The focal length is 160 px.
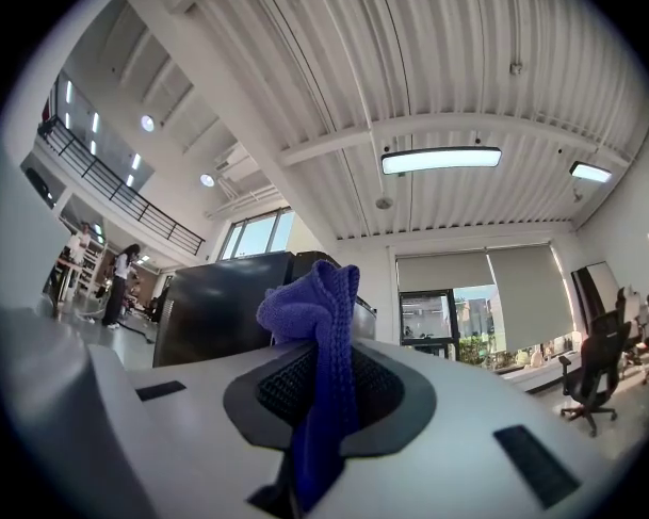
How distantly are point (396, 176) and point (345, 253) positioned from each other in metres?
1.757

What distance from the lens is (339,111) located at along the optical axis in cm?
122.6

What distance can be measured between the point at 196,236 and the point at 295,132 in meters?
6.706

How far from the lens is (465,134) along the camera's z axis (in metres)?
1.099

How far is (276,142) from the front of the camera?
155.5 cm

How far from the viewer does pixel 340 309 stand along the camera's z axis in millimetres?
92

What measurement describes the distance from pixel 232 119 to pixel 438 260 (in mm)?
3639

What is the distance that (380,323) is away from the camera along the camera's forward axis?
96.73 inches

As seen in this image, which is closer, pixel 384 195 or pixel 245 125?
pixel 245 125

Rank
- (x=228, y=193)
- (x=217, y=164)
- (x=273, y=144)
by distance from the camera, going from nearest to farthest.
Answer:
1. (x=273, y=144)
2. (x=217, y=164)
3. (x=228, y=193)

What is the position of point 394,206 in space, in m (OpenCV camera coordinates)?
(1.070, -0.818, 2.272)

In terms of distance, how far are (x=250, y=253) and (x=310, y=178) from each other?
3.870m

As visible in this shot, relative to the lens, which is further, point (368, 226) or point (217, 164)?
point (217, 164)

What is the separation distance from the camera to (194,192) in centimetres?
535.9

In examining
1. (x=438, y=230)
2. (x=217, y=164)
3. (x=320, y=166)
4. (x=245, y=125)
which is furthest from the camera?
(x=217, y=164)

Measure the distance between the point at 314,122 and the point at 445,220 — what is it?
2.517 m

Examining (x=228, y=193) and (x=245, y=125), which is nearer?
(x=245, y=125)

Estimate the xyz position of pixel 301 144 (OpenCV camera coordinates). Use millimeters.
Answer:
(-269, -1258, 1544)

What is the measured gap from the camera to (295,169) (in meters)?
1.857

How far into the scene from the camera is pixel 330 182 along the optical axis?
205.6 centimetres

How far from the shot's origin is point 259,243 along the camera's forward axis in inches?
200.90

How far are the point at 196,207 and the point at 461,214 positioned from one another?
8447 millimetres

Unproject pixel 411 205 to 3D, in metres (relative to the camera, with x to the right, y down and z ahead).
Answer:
(1.326, -0.833, 2.199)
